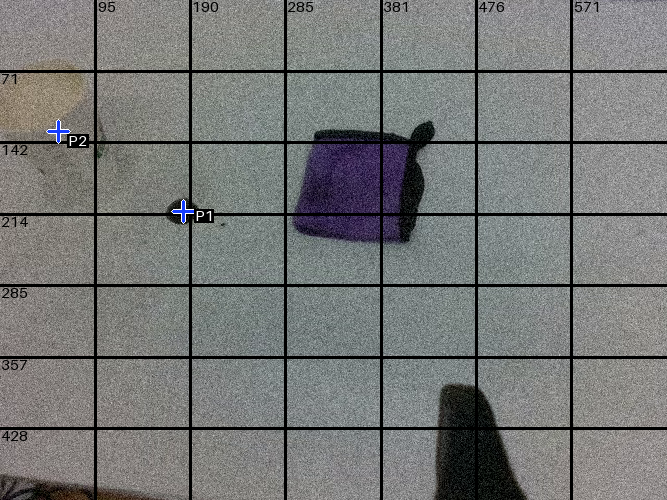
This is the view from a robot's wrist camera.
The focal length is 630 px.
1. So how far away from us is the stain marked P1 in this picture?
It's roughly 60.6 centimeters from the lens.
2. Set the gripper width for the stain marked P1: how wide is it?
Just about 2.8 centimeters.
